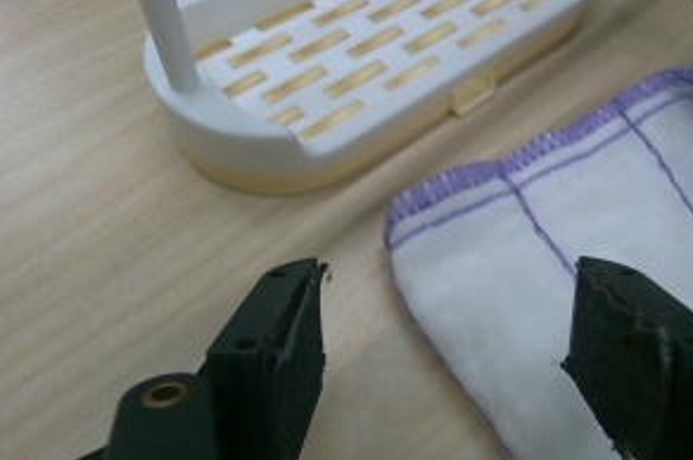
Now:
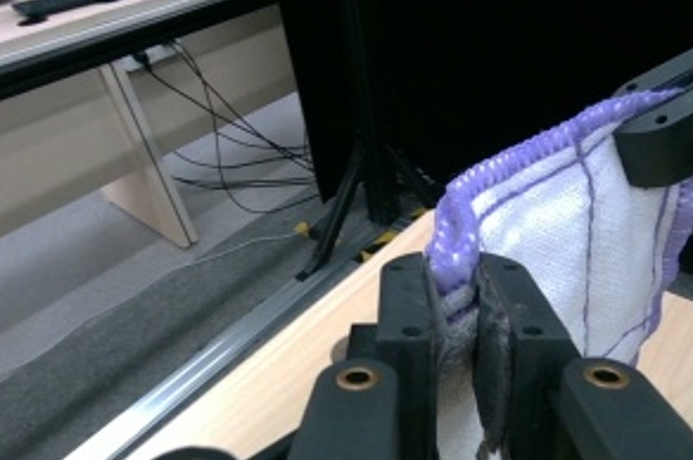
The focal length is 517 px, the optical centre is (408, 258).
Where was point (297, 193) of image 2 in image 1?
out of view
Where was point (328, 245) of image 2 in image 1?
out of view
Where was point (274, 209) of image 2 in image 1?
out of view
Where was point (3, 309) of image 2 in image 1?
out of view
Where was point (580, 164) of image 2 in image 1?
moved
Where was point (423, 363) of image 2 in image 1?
on the gripper
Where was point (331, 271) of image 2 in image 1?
out of view
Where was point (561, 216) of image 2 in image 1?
moved
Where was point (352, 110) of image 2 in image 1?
out of view
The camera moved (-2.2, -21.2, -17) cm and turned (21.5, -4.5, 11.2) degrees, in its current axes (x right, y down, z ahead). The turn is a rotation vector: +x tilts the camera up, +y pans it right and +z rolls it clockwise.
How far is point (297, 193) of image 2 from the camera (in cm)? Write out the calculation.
Same point in image 1: out of view, so can't triangulate
Estimated depth ~ 189.7 cm
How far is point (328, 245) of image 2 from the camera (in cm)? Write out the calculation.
Same point in image 1: out of view, so can't triangulate
Estimated depth ~ 151.6 cm
